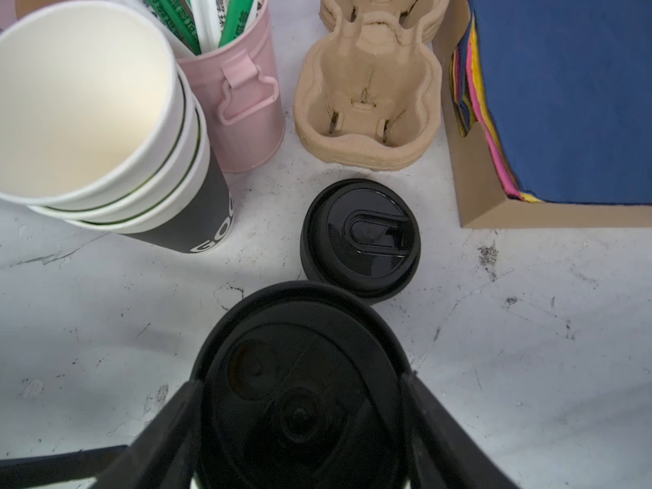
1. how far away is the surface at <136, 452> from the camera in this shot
5.8 cm.
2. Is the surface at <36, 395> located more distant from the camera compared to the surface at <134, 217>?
Yep.
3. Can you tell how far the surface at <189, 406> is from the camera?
7.4 cm.
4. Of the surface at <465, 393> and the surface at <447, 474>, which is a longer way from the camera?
The surface at <465, 393>.
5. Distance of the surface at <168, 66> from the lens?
9.9 cm.
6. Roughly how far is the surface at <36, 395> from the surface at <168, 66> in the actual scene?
25.5 cm.
